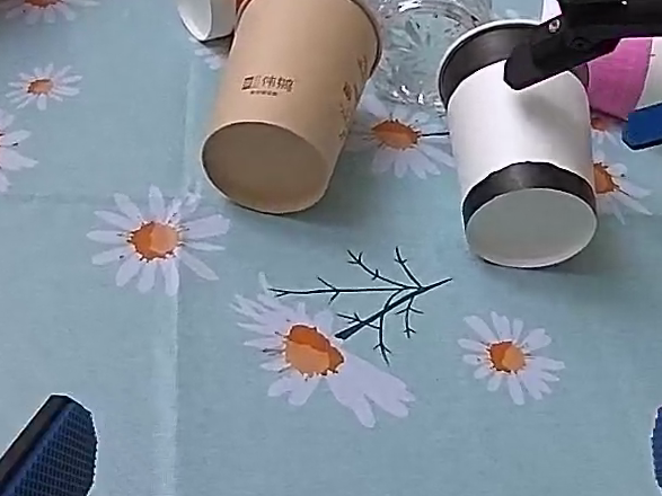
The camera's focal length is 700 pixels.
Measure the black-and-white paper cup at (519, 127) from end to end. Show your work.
Physical span ≈ 11.0 cm
Edges: (500, 22), (545, 266)
Span in pixels = √((545 - 500)² + (266 - 22)²) = 248 px
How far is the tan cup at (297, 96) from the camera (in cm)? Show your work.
Physical span ≈ 5.5 cm
Edges: (224, 69), (352, 117)
Span in pixels = √((352 - 224)² + (117 - 69)²) = 137 px
Distance from the camera = focal length · physical span / span in pixels = 700 · 5.5 / 137 = 28.1 cm
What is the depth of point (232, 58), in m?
0.282
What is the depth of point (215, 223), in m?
0.278
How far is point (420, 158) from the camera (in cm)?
33.6
